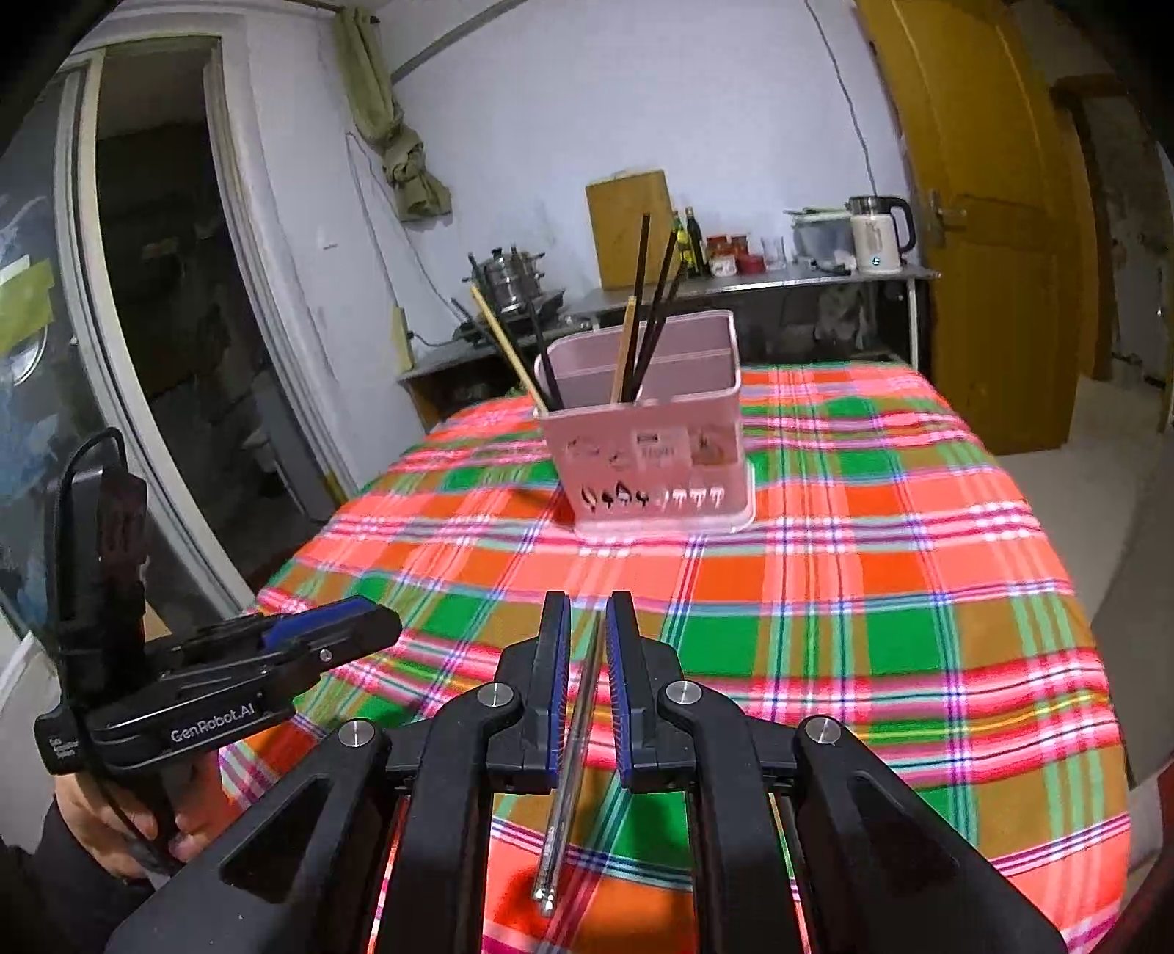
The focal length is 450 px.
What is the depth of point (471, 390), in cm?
166.3
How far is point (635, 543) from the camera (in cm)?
34.1
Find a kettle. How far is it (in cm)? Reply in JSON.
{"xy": [874, 227], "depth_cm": 91.6}
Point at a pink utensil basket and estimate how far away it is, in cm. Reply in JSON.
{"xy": [658, 465], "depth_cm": 31.3}
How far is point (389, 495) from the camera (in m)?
0.539
